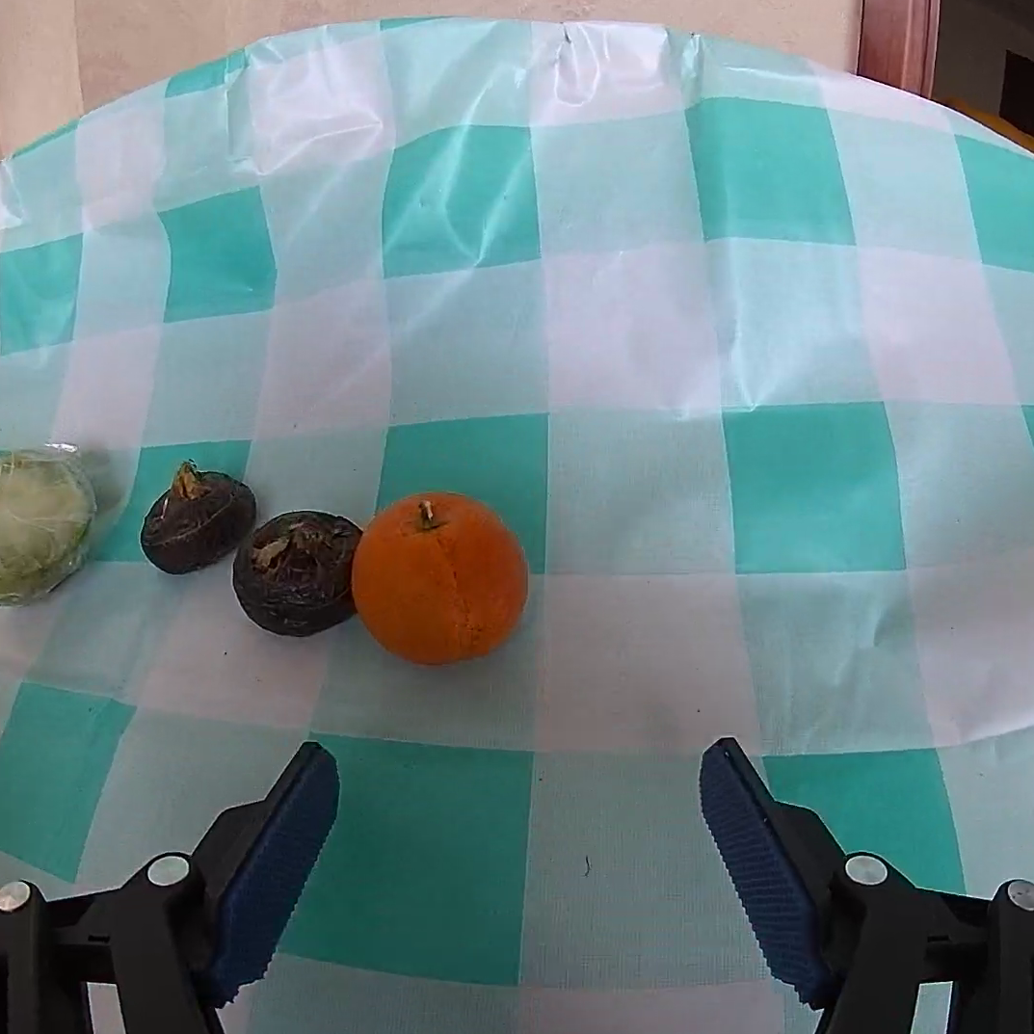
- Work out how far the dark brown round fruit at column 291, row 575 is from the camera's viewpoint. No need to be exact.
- 15 centimeters, roughly.
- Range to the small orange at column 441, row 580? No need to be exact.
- 13 centimeters.
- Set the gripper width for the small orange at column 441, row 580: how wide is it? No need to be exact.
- About 4 centimeters.
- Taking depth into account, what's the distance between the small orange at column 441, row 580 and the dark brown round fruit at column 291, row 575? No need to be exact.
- About 5 centimeters, straight-line.
